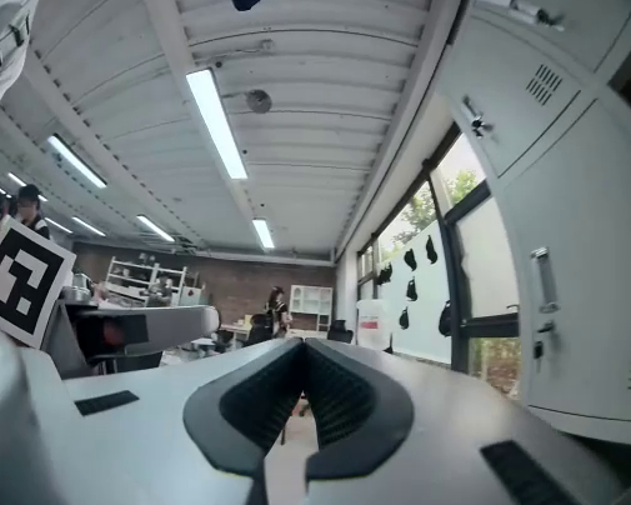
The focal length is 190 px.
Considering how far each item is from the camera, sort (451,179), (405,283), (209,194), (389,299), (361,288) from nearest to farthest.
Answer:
(451,179) < (405,283) < (389,299) < (209,194) < (361,288)

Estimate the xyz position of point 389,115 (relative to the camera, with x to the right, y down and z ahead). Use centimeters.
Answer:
(72.3, -130.3, 150.7)

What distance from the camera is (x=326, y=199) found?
2856 millimetres

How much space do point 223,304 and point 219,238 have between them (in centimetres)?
162.7

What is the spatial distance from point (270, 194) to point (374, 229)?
5.848ft

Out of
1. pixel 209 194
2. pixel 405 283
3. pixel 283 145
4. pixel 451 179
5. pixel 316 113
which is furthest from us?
pixel 209 194

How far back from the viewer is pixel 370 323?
5.011ft

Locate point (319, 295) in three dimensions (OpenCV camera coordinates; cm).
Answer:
(9.2, 103.7, 446.8)

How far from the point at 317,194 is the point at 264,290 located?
274.4cm

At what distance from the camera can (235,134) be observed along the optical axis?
1.725m

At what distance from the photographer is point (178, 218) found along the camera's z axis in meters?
3.397

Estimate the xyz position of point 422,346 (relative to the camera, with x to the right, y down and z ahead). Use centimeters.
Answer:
(102.8, 90.1, 157.8)

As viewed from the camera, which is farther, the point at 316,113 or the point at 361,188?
the point at 361,188

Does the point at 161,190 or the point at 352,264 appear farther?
the point at 352,264

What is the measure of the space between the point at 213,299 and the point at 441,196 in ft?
15.759

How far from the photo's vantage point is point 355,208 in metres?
2.942

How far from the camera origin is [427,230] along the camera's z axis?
1.720 m

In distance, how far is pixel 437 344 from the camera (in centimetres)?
138.2

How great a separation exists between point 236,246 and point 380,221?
3.687 metres

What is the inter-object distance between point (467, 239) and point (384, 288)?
161.5 centimetres

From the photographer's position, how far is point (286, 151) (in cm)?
199.2

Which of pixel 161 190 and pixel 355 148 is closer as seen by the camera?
pixel 355 148

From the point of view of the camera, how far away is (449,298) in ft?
4.420
